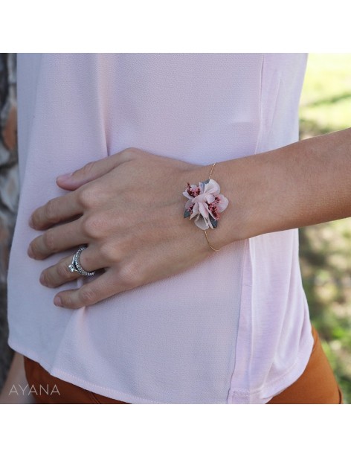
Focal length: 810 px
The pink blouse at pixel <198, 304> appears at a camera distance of 53.0 cm.
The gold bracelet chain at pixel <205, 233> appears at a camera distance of 51.8 cm.
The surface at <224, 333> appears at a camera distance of 53.0 cm.
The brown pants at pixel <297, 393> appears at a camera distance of 59.1 cm.
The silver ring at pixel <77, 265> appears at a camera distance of 55.3 cm.
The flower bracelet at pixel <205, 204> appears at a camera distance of 50.1 cm.
